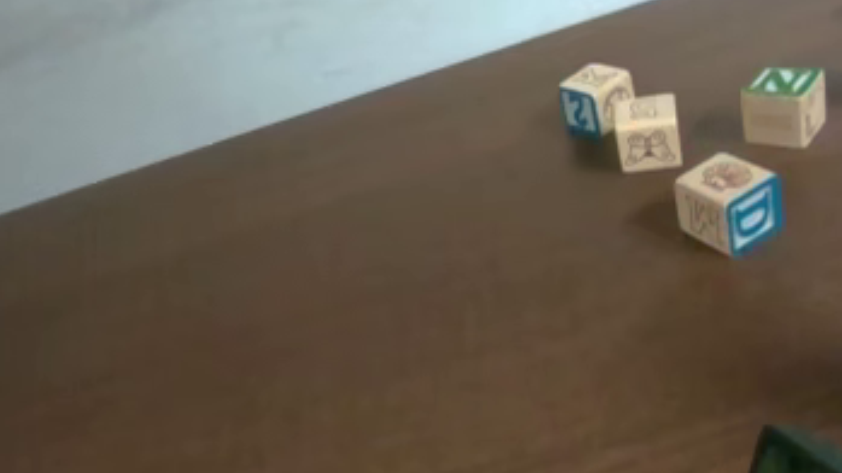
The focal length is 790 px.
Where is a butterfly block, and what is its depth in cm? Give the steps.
Pixel: (782, 97)
Endpoints: (741, 107), (823, 107)
Span in the image = 823 − 741 = 82 px
Real span ≈ 3.9 cm
Depth = focal length × real span ÷ span in the image = 790 × 3.9 ÷ 82 = 37.6 cm
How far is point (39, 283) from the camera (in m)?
0.538
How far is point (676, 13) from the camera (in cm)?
56.7
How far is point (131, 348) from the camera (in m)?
0.437
